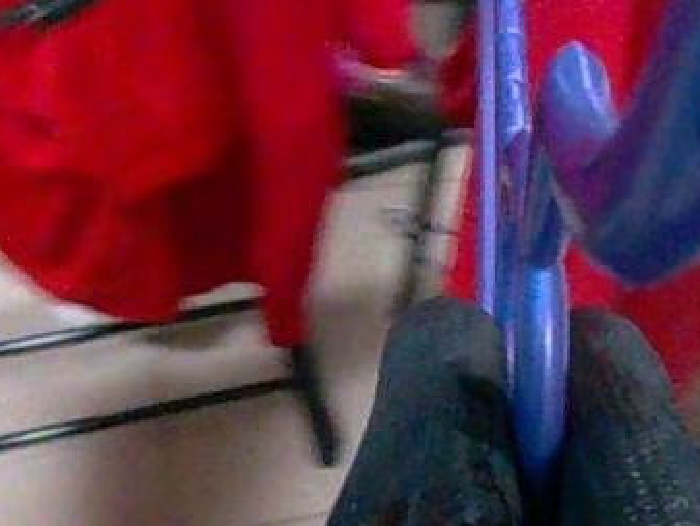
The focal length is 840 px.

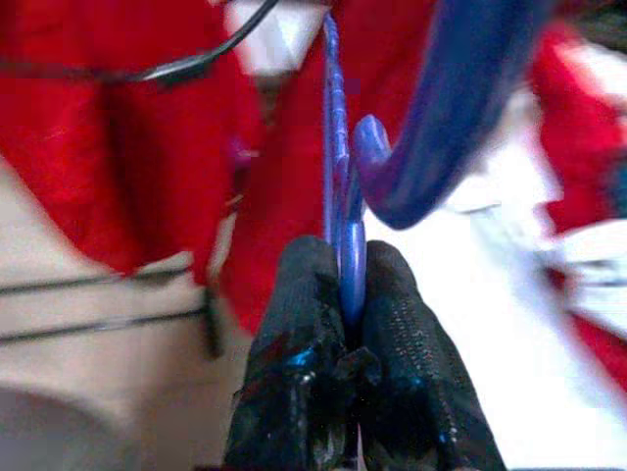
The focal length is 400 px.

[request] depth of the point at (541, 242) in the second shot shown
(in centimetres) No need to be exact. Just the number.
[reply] 33
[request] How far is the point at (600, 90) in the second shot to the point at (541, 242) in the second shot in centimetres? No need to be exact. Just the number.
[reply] 13
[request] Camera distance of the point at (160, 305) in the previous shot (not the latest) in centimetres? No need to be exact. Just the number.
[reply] 93
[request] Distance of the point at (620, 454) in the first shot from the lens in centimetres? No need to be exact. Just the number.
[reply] 6
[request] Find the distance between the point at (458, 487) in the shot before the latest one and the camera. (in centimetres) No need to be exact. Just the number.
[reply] 6
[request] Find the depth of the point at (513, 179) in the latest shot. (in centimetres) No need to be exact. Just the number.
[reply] 34
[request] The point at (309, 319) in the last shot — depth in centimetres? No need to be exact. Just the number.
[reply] 6
